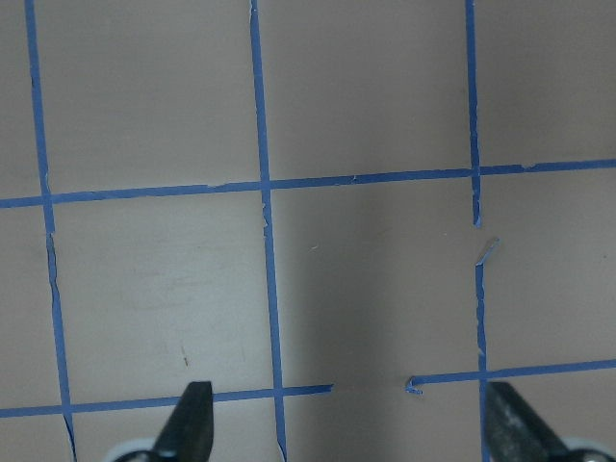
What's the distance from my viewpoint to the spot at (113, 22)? 19.0 inches
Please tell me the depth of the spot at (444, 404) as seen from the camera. 20.7 inches
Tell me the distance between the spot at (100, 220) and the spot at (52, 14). 9.0 inches
